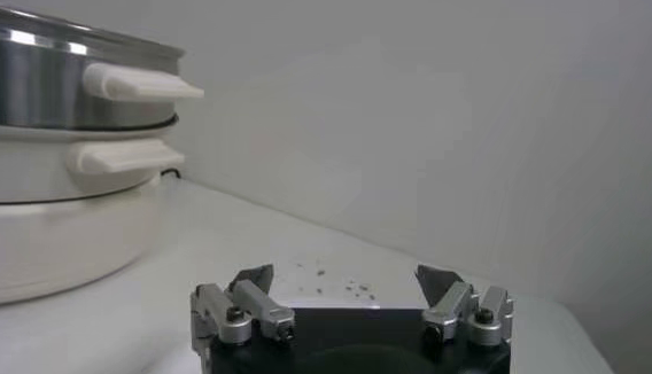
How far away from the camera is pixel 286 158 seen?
0.62 meters

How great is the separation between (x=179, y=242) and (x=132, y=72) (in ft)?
0.77

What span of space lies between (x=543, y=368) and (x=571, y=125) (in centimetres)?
31.3

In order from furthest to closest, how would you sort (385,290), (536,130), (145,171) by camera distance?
(536,130)
(385,290)
(145,171)

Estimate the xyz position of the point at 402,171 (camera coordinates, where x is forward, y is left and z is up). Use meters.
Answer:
(0.573, -0.117, 0.024)

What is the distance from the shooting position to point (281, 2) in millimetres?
572

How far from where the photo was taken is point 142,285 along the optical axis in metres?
0.36

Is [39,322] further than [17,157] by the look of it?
Yes

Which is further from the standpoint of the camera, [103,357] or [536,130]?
[536,130]

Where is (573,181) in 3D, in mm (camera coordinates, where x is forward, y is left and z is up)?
(514, -343, 7)

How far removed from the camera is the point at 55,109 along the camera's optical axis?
25.8cm

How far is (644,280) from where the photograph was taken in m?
0.52

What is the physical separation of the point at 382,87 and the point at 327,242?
0.800 ft

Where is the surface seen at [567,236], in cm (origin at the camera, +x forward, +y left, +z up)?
(53.1, -34.5, -7.1)

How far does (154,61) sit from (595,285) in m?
0.63

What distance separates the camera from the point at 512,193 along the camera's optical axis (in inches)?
21.16

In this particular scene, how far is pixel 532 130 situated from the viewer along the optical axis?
51.4 cm

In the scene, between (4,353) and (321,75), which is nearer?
(4,353)

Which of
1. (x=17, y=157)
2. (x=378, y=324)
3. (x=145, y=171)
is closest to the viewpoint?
(x=378, y=324)

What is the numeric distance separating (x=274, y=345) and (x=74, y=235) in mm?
245

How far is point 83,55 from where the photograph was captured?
0.855 feet

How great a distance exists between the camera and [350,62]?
0.56m

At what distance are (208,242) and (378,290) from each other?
220 millimetres
